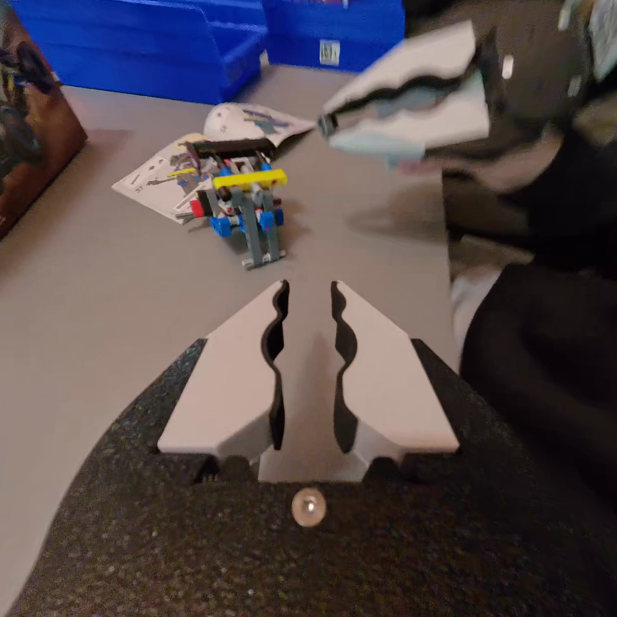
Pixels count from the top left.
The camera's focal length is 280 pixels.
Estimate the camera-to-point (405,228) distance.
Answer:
27.8 cm
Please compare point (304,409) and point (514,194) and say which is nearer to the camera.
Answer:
point (304,409)
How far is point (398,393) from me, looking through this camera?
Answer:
7.6 cm
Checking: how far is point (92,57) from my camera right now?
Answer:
40.8 cm
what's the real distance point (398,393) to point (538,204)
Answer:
27.3 cm
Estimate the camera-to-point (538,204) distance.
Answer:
24.7 cm
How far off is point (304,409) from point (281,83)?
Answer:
55.6 cm
